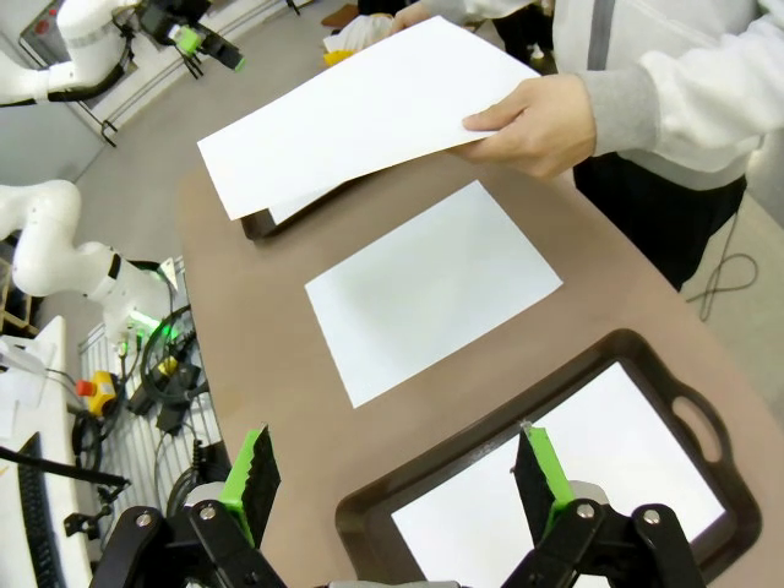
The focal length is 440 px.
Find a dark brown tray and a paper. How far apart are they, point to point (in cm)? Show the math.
Dark brown tray: pixel (380, 554), depth ≈ 43.3 cm
Paper: pixel (456, 270), depth ≈ 56.5 cm
Gap in the image plane ≈ 33.4 cm
Depth gap = 56.5 - 43.3 = 13.2 cm
Straight-line distance = sqrt(gap in the image plane^2 + depth gap^2) = sqrt(33.4^2 + 13.2^2) = 35.9 cm
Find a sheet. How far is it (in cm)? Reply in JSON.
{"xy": [463, 532], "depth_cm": 41.7}
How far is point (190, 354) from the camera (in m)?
0.842
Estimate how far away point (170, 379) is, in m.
0.806
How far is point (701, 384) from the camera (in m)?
0.397
